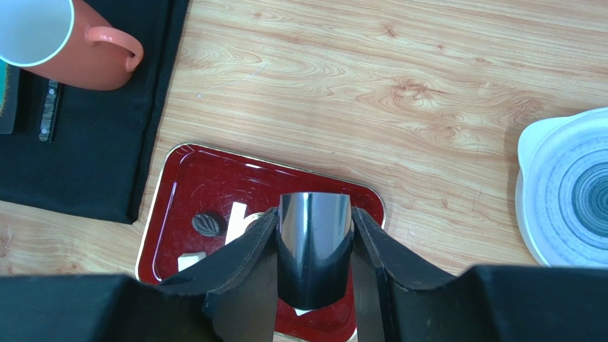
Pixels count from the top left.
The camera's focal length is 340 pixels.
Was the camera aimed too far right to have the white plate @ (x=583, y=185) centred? no
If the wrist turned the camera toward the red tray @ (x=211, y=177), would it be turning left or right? left
